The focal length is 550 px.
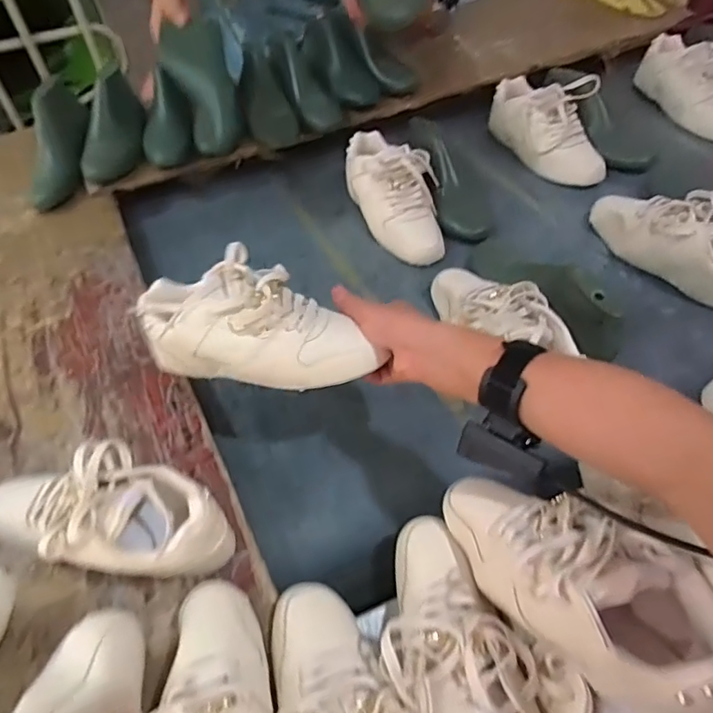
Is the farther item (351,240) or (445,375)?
(351,240)

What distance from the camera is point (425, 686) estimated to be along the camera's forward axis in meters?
0.37

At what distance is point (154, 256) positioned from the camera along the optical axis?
83.9cm

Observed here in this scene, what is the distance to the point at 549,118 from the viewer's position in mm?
951

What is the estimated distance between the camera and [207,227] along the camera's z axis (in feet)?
2.92

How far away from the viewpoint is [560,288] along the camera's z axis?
2.322 feet

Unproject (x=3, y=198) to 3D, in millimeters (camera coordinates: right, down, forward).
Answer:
(-585, -259, 906)

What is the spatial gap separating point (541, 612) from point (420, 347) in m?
0.22

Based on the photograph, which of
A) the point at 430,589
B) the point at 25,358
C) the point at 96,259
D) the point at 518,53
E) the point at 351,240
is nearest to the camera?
the point at 430,589

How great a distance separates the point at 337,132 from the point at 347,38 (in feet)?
0.69

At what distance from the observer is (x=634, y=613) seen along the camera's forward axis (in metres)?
0.40

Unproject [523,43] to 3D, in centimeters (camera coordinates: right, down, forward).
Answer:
(36.5, -68.6, 125.9)

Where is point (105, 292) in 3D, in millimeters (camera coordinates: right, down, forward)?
(-344, -86, 746)

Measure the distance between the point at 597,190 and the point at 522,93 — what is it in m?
0.22

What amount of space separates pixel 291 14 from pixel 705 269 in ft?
3.33

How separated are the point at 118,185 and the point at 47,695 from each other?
787mm

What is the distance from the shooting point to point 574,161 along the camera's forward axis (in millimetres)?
944

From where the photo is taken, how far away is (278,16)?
126.0 centimetres

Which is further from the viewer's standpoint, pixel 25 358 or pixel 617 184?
pixel 617 184

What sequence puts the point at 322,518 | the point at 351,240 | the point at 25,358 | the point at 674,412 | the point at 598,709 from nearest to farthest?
the point at 674,412
the point at 598,709
the point at 322,518
the point at 25,358
the point at 351,240

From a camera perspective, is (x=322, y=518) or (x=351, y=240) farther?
(x=351, y=240)

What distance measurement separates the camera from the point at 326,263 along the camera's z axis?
84.8 centimetres

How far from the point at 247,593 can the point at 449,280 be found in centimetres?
47.1
